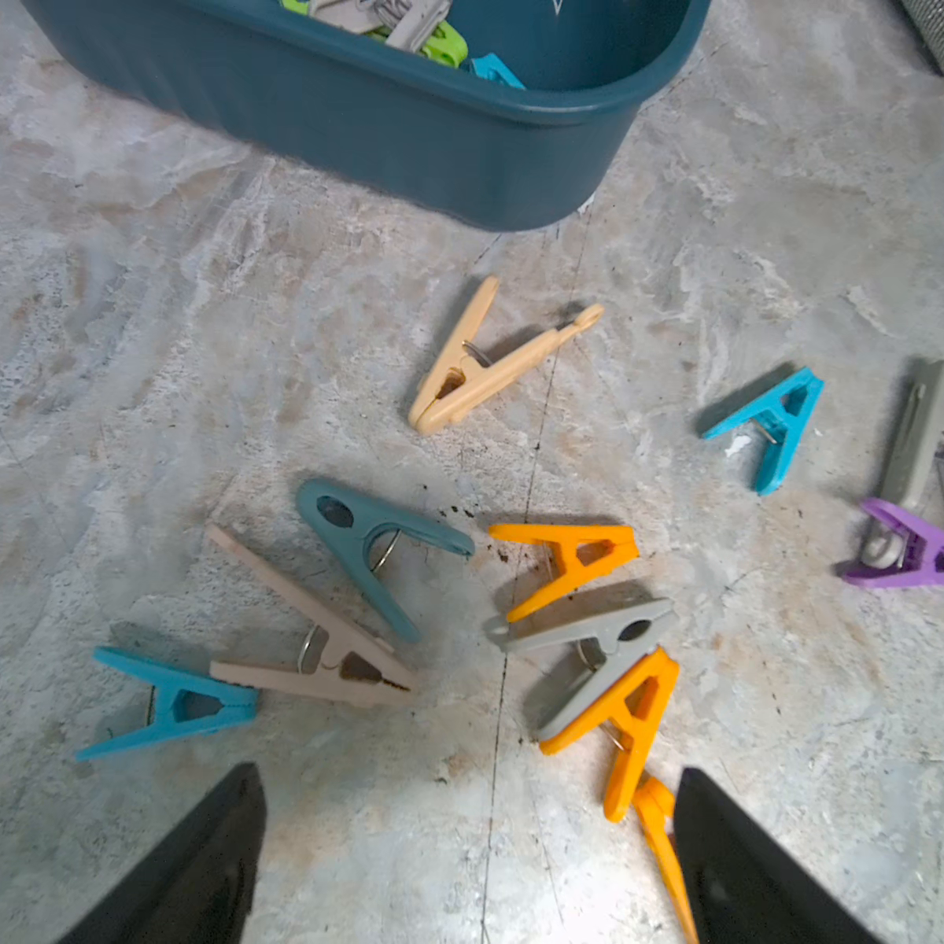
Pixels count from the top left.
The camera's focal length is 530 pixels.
<question>How much do the fingers need to go left or right to get in line with the orange peg at x=654, y=819, in centimetres?</question>
<answer>5.5 cm to the right</answer>
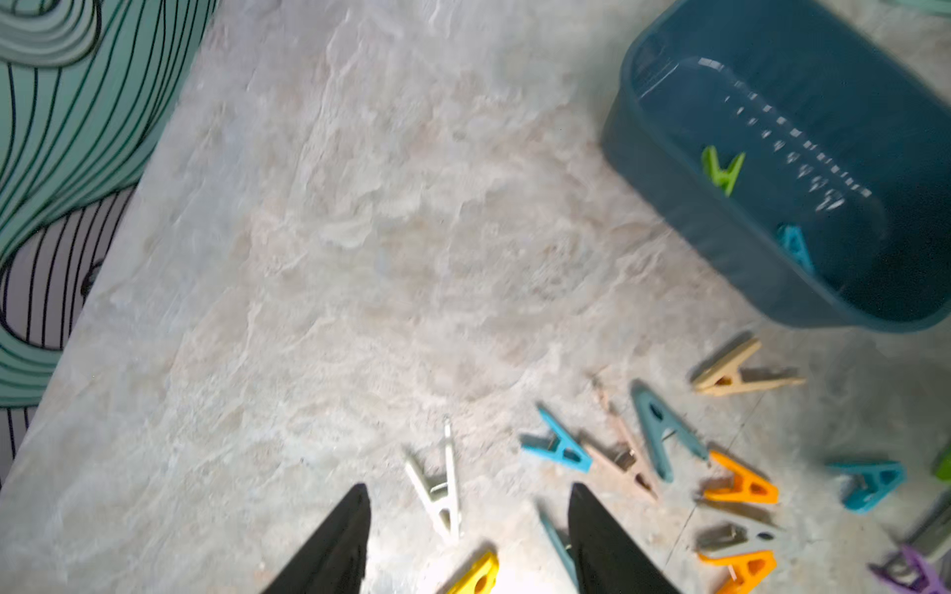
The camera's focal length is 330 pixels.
<question>How much do the fingers need to go left or right to get in line with the white clothespin at x=438, y=488, in centimetres?</question>
<answer>2.1 cm to the left</answer>
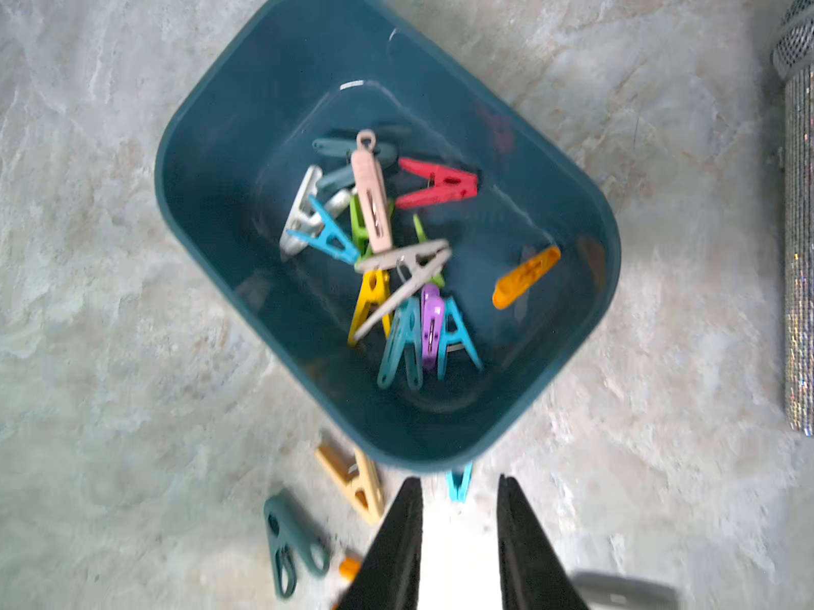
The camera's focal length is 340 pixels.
<question>How much do the fingers need to go left or right to get in line with the dark teal plastic storage box at x=273, y=104, in centimetres?</question>
<answer>12.6 cm to the left</answer>
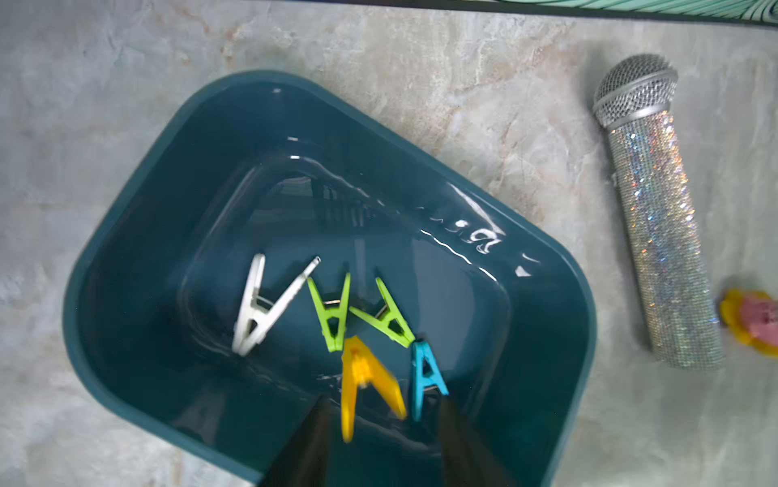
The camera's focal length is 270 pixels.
<question>How much do the fingers need to go left or right to get in line with the storage box at x=147, y=219, in centimetres?</question>
<answer>11.6 cm to the left</answer>
